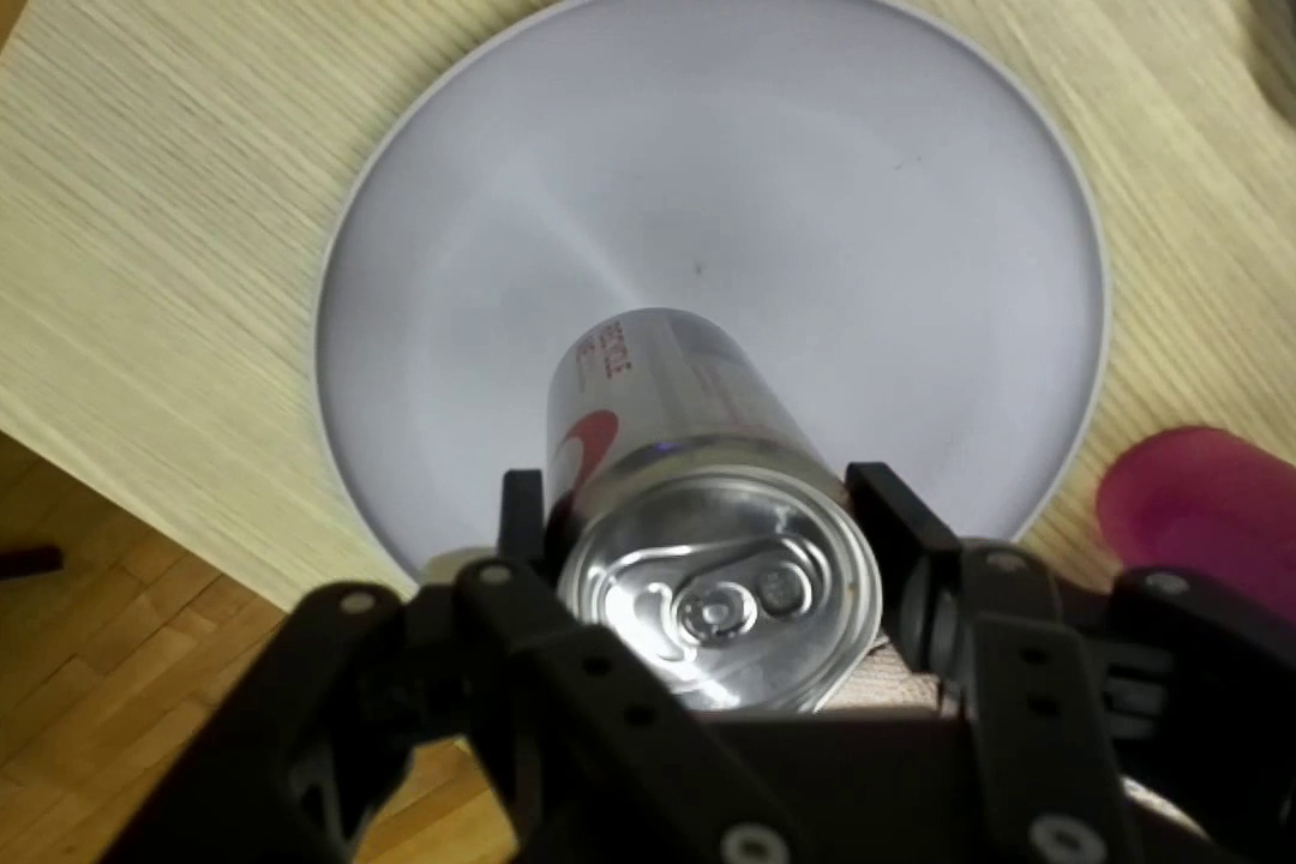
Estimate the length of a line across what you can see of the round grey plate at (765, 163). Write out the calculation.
True size: about 24.7 cm
Opposite edges: (322, 297), (1101, 250)
Size in pixels = sqrt((1101 - 322)^2 + (297 - 250)^2) = 780 px
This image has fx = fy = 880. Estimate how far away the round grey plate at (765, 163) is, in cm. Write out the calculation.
Depth = focal length * true size / size in pixels = 880 * 24.7 / 780 = 27.9 cm
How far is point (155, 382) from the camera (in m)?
0.32
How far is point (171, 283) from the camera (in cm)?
30.3
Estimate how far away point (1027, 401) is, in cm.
30.3
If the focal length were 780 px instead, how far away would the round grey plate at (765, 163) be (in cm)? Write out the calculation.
Depth = focal length * true size / size in pixels = 780 * 24.7 / 780 = 24.7 cm
